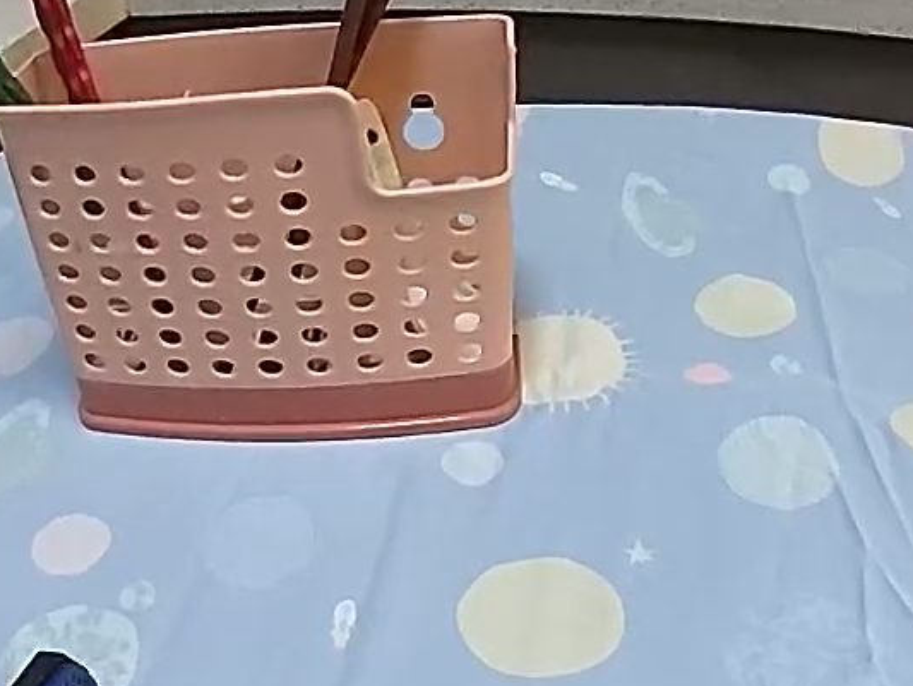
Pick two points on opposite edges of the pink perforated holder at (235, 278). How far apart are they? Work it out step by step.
Physical size ≈ 15.9 cm
Edges: (250, 27), (277, 438)
Size in the image = sqrt((277 - 250)^2 + (438 - 27)^2) = 412 px
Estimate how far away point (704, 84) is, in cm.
74.8
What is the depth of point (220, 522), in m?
0.373
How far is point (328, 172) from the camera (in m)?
0.342
